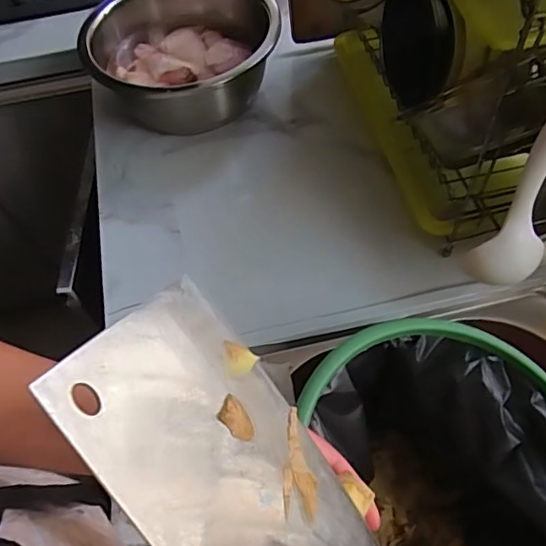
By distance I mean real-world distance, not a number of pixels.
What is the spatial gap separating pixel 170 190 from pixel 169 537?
50.6 centimetres

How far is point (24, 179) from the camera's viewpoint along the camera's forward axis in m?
0.985

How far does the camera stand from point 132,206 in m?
0.638

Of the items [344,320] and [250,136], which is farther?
[250,136]

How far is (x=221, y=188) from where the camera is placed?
2.149 ft

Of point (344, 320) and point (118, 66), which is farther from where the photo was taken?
point (118, 66)

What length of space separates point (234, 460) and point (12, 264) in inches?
39.93

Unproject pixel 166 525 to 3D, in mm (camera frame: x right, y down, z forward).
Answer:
(-40, 95, 195)

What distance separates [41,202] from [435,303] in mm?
809

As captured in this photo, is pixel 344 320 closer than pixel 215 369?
No

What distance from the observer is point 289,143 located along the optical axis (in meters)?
0.697

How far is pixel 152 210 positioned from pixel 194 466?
46.3 cm

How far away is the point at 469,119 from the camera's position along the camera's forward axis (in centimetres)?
47.9

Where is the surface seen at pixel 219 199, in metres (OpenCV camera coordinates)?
(-0.067, -0.093, 0.655)

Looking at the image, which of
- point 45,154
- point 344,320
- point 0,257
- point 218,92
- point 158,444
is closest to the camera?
point 158,444

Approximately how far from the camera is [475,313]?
0.535m

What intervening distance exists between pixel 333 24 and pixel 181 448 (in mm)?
683

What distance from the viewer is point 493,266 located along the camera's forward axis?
45.9 centimetres

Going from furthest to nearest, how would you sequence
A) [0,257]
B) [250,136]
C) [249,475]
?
[0,257] > [250,136] > [249,475]

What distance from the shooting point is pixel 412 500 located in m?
0.507

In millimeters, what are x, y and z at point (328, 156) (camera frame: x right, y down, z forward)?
(74, -154, 694)

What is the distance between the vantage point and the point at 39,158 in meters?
0.960

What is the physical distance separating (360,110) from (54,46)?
19.91 inches
